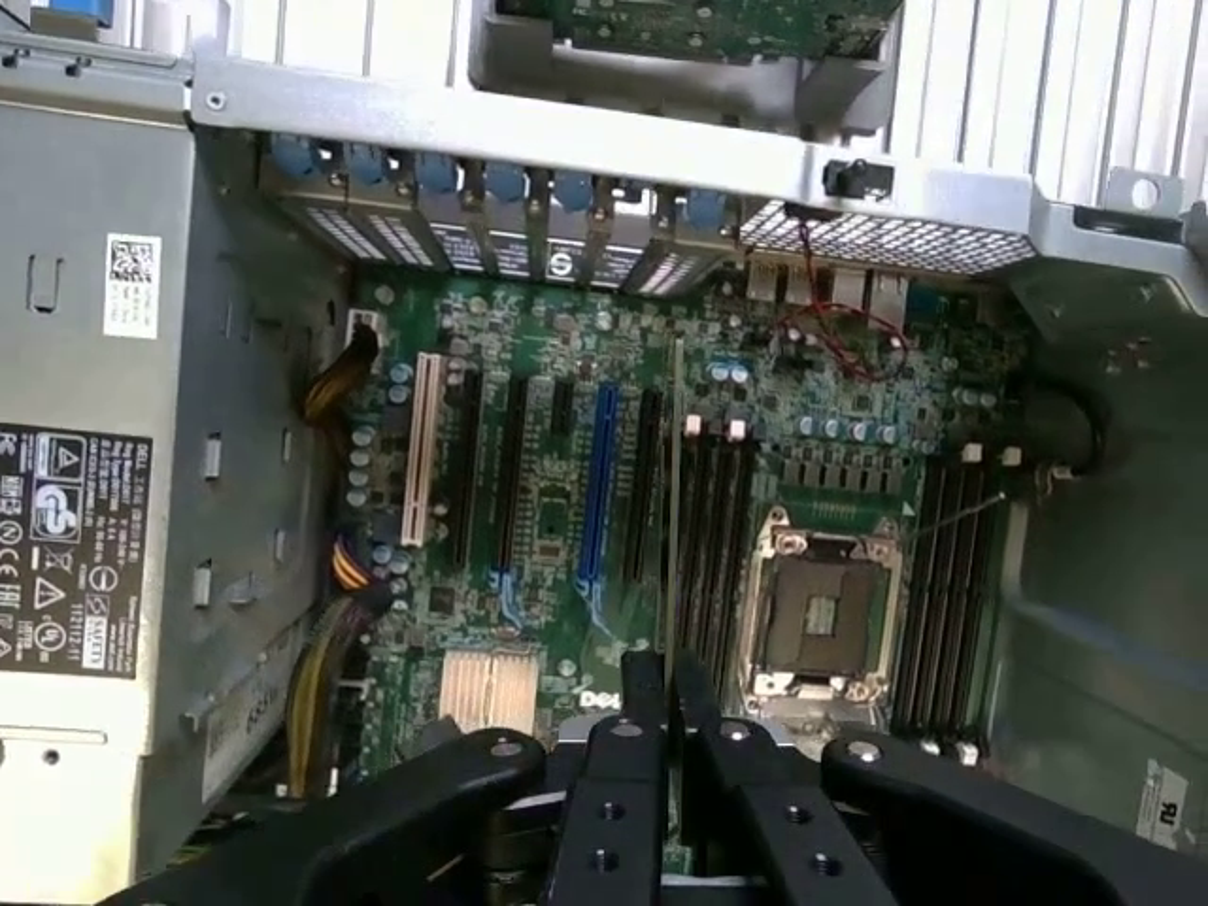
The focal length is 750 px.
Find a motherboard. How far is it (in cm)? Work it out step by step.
Pixel: (593, 476)
Edge pixels: (342, 520), (915, 530)
Size in pixels = √((915 − 342)² + (530 − 520)²) = 573 px
Physical size ≈ 27.8 cm
Depth = focal length × physical size ÷ size in pixels = 750 × 27.8 ÷ 573 = 36.4 cm
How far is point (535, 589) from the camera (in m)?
0.355
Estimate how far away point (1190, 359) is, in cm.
27.6
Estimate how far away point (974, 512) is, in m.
0.371
